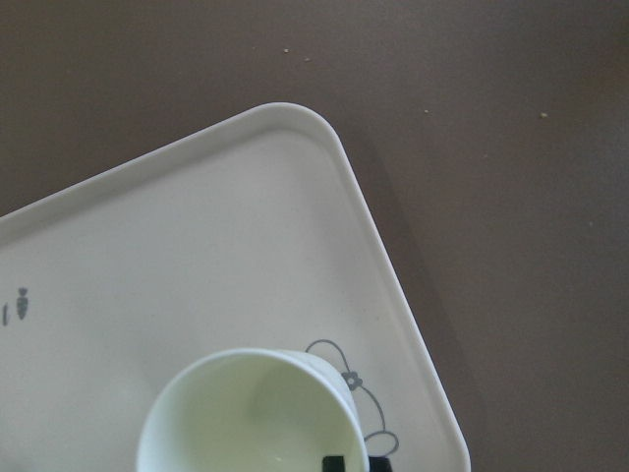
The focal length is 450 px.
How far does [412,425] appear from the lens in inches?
8.75

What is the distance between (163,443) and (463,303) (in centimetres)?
15.0

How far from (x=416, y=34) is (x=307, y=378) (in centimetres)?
18.5

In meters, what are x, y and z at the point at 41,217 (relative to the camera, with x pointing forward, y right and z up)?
(0.251, -0.151, 0.009)

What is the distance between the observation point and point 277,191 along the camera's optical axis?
24.0cm

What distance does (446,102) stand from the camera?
235mm

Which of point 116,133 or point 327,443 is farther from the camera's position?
point 116,133

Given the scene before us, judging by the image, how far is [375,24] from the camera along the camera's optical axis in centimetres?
24.3

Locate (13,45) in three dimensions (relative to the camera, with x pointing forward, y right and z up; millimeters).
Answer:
(266, -178, 111)

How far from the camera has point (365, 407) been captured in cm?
22.5

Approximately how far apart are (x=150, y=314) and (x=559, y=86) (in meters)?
0.242

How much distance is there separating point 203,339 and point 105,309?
0.188 ft

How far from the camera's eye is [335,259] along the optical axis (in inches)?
9.18

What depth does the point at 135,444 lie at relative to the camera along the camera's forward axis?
0.237m

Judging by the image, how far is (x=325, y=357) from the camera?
23.0 cm

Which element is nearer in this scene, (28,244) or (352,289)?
(352,289)

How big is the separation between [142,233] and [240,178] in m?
0.061

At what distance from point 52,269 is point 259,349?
12.5 cm

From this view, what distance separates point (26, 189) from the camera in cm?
25.8

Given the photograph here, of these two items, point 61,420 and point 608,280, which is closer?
point 608,280

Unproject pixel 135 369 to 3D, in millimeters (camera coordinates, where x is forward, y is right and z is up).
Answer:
(240, -95, -71)
